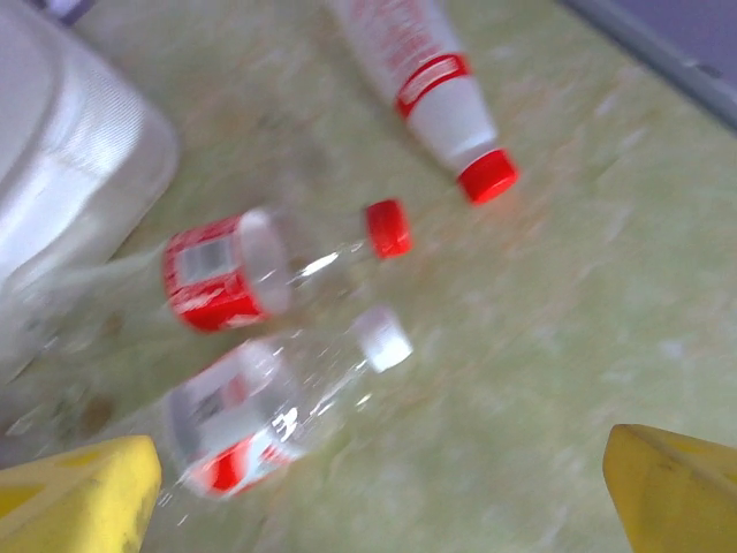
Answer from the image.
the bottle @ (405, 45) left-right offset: 1.6 centimeters to the right.
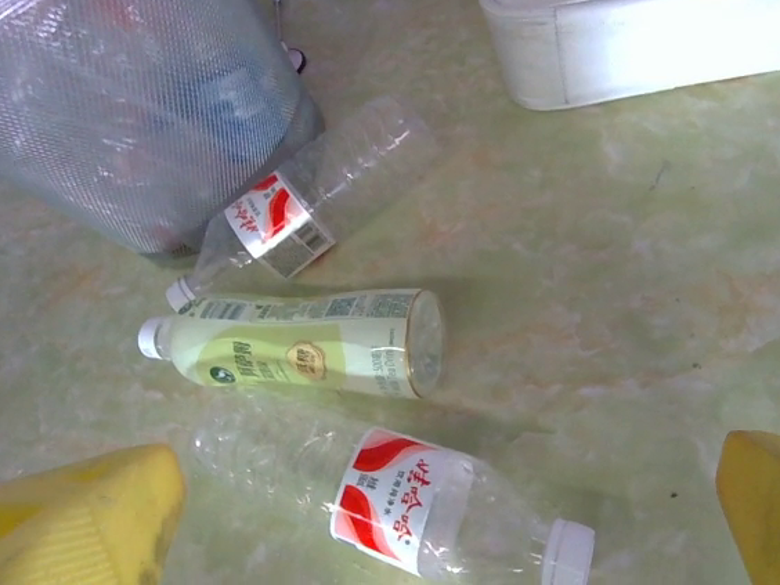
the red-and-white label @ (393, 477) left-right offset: 2.4 centimeters to the left.
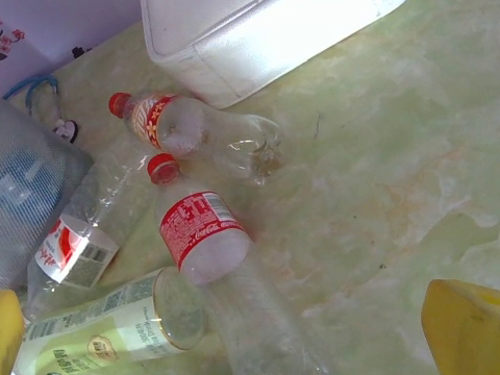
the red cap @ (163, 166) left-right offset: 5.1 centimeters to the left.
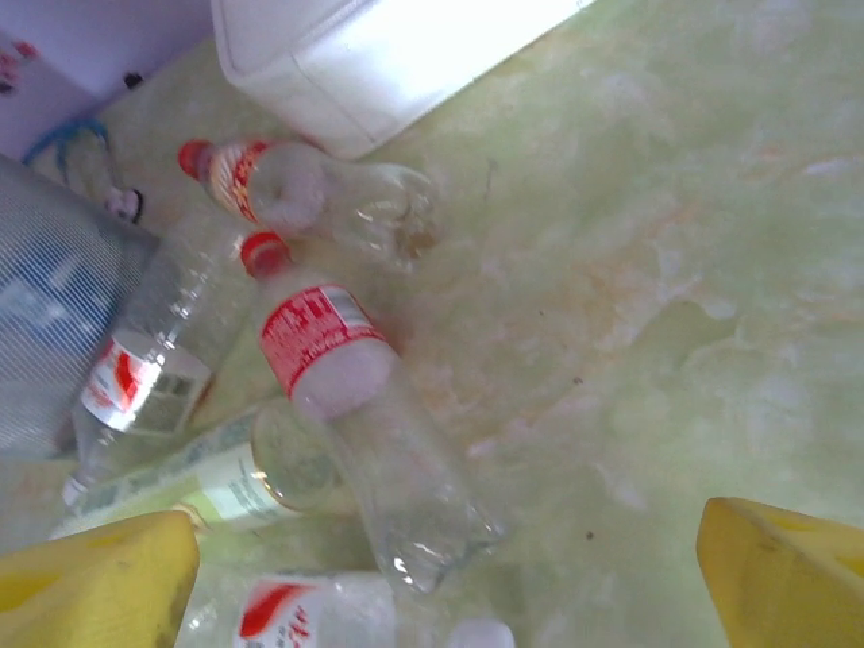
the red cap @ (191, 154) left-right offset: 19.3 centimeters to the left.
